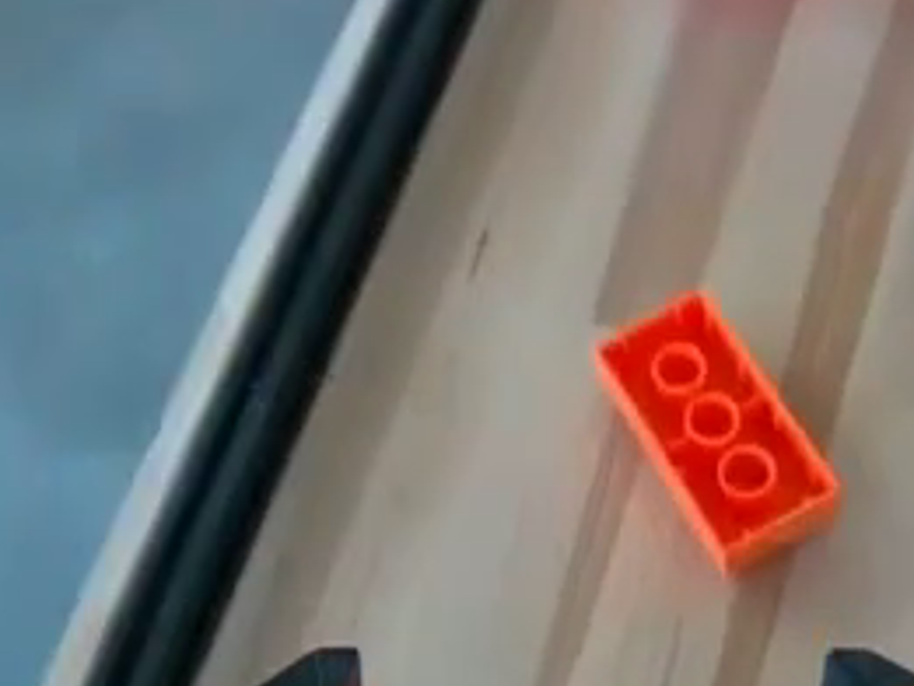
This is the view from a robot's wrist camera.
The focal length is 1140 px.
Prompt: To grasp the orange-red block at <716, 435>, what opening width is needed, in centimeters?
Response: I'd put it at 3.5 cm.

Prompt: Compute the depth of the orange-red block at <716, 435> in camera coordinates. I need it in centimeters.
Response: Roughly 28.2 cm.

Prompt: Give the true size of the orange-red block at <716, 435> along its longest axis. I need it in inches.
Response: Approximately 2.7 in.

